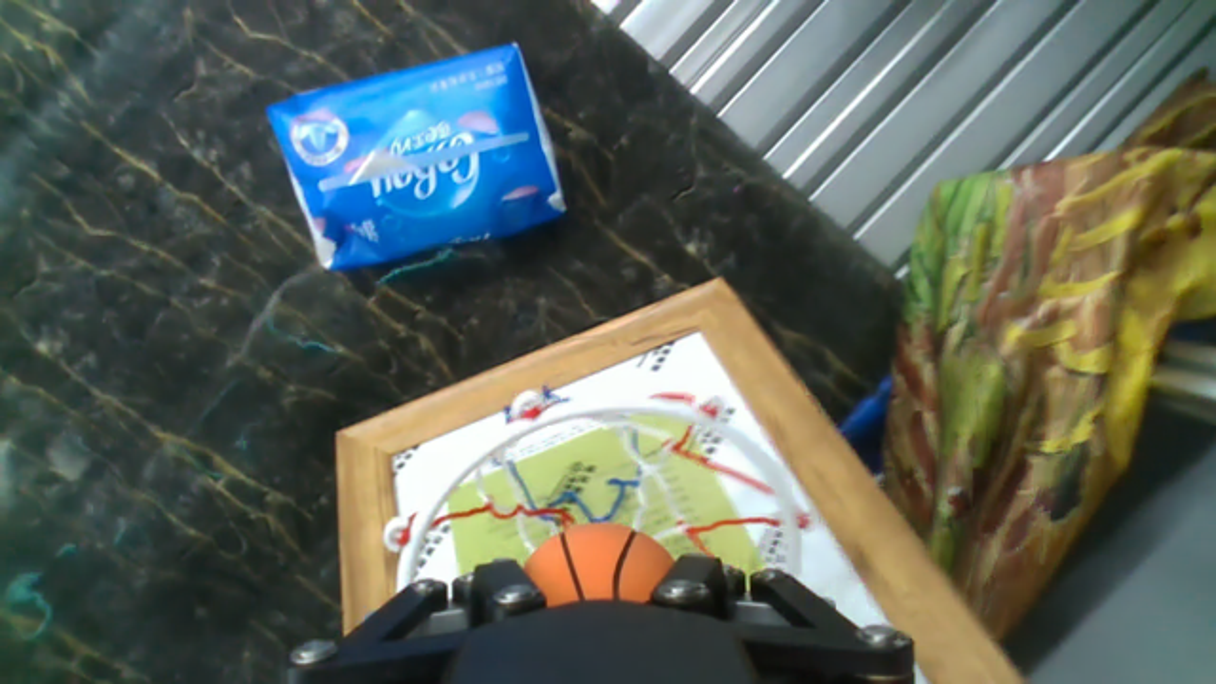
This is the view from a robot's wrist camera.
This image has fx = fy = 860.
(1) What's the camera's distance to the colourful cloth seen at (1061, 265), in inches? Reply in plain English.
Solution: Looking through the camera, the colourful cloth seen at (1061, 265) is about 19.6 in away.
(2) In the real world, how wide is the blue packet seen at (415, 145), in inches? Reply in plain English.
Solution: In reality, the blue packet seen at (415, 145) is 3.7 in wide.
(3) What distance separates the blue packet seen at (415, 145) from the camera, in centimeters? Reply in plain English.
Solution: The estimated depth of the blue packet seen at (415, 145) from the camera is 46.0 cm.
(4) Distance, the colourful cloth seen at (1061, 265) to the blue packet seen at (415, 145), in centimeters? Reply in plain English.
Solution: The colourful cloth seen at (1061, 265) and the blue packet seen at (415, 145) sit about 37.1 cm from each other.
